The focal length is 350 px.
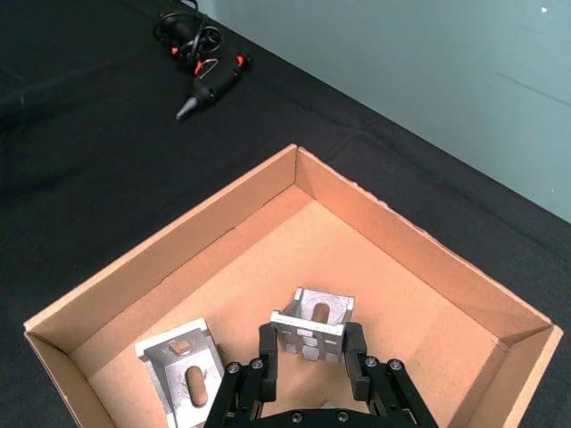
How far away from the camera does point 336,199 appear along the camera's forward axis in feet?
0.866

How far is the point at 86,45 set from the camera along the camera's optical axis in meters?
0.415

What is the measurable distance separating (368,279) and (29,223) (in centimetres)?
25.3

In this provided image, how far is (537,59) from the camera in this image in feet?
1.511

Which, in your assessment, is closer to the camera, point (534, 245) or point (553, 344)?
point (553, 344)

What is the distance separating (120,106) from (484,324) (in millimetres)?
364

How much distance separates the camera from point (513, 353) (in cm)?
20.7

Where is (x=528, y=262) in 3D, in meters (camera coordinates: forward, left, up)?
(0.260, -0.182, -0.036)

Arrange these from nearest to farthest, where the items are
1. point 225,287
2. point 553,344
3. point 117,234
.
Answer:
point 553,344 → point 225,287 → point 117,234

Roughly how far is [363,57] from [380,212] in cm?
52.2

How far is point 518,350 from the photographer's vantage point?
0.665ft

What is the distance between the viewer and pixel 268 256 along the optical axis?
0.252 meters

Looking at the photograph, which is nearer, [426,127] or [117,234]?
[117,234]

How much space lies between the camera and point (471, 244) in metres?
0.268

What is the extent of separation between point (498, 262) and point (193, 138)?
0.898 feet

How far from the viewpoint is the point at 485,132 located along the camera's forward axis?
56.7 centimetres

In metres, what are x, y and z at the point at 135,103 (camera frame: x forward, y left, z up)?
(0.352, 0.151, 0.112)
